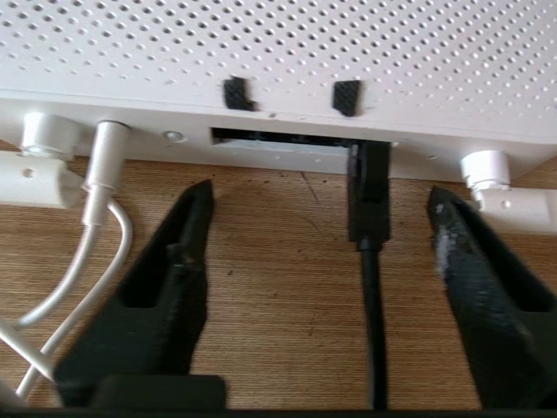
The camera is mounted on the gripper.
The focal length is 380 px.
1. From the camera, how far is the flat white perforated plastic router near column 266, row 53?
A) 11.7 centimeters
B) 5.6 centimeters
A) 11.7 centimeters
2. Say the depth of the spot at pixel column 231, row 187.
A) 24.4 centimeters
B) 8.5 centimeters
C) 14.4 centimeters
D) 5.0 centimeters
C) 14.4 centimeters
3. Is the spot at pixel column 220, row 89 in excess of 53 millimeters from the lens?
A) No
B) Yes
B) Yes
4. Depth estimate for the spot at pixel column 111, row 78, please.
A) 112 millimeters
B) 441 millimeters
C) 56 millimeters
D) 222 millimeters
A) 112 millimeters
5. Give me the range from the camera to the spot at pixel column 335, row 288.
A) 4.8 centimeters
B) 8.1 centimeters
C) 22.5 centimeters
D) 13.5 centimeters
D) 13.5 centimeters
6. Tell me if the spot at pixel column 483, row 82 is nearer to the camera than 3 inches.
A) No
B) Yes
A) No
